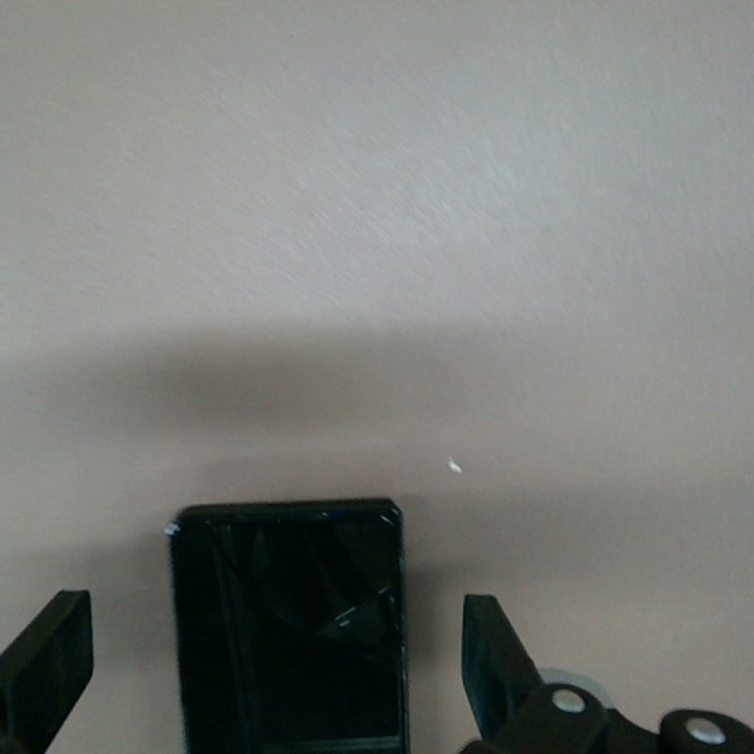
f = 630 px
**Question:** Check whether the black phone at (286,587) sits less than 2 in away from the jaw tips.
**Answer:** yes

